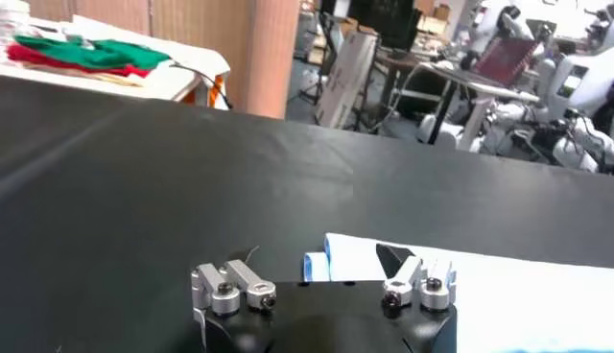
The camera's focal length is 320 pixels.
Prompt: the depth at the point at (178, 128)?
Options: 47 centimetres | 32 centimetres
Response: 47 centimetres

Prompt: Is the point at (26, 147) out past 90 centimetres from the camera?
Options: Yes | No
Response: No

Prompt: what depth is the point at (320, 124) at
Options: 475 centimetres | 298 centimetres
Response: 298 centimetres

Prompt: the camera and the point at (590, 157) more than 300 centimetres apart?
Options: No | Yes
Response: No

Prompt: How far is it from the point at (320, 124) over to the point at (590, 157)?
Options: 22 centimetres | 45 centimetres | 195 centimetres | 94 centimetres
Response: 195 centimetres

Prompt: distance camera the point at (307, 270)
Options: 27 centimetres | 17 centimetres
Response: 27 centimetres

